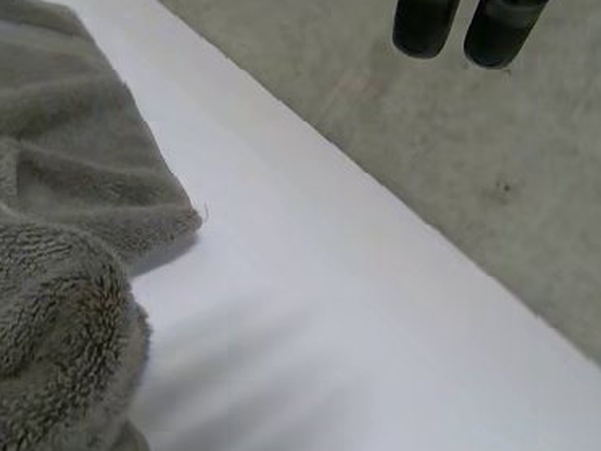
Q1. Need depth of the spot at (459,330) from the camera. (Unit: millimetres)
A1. roughly 538 mm

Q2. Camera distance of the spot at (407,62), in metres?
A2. roughly 0.683 m

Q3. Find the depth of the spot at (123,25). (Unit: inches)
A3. roughly 26.6 in

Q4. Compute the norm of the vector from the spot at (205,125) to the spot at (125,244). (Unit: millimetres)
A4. roughly 233 mm

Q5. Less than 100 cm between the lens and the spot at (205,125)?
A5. yes

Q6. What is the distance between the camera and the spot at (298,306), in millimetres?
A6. roughly 436 mm

